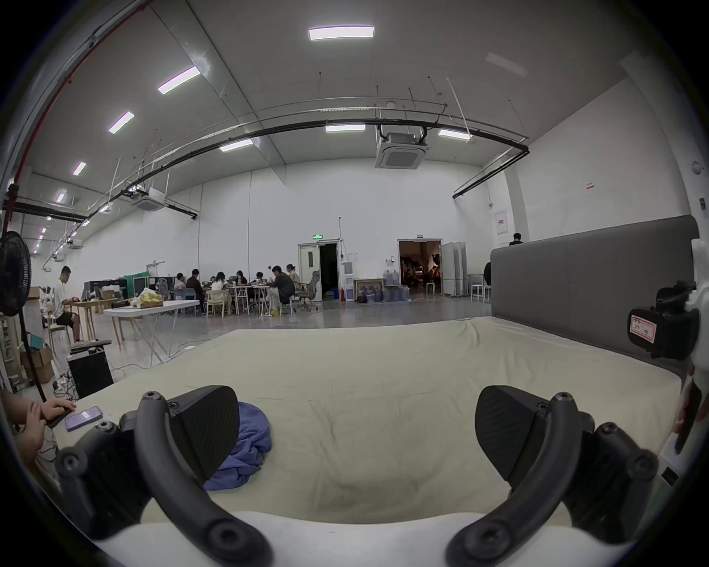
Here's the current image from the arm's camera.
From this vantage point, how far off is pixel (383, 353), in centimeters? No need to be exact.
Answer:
90 centimeters
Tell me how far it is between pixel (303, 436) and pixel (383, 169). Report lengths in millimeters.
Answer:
8242 millimeters
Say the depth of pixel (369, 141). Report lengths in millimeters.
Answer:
5957 millimeters
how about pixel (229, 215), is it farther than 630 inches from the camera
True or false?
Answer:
false
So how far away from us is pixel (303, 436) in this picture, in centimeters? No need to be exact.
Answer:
38 centimeters
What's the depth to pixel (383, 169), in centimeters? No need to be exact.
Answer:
710 centimeters
